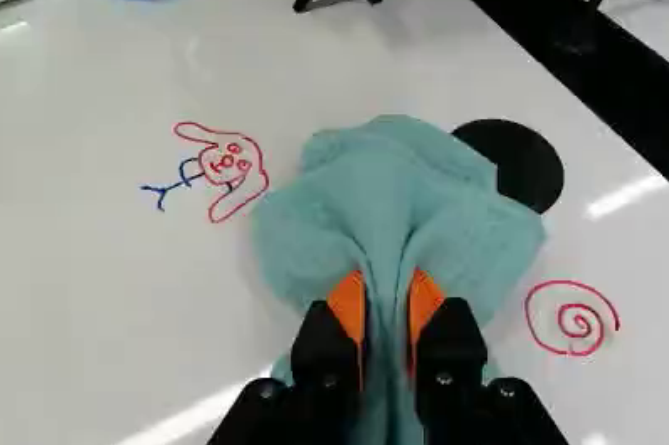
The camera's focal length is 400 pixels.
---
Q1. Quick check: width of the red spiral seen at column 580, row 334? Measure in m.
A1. 0.055 meters

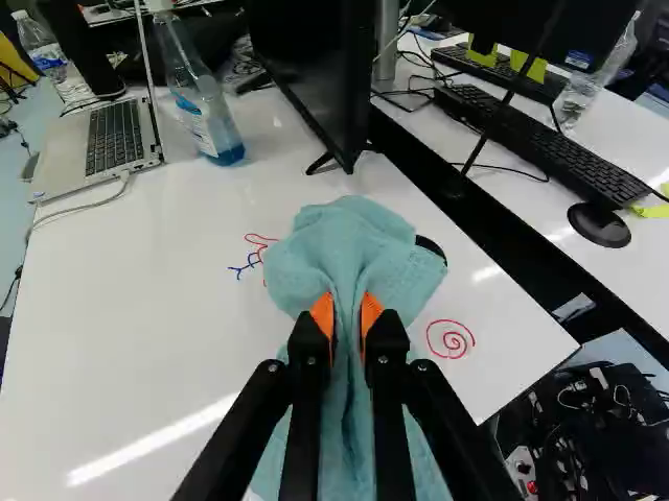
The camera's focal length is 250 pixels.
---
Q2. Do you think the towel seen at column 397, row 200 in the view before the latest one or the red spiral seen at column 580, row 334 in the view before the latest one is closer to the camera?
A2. The towel

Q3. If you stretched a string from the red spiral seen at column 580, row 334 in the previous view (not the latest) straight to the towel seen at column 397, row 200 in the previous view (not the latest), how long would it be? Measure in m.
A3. 0.134 meters

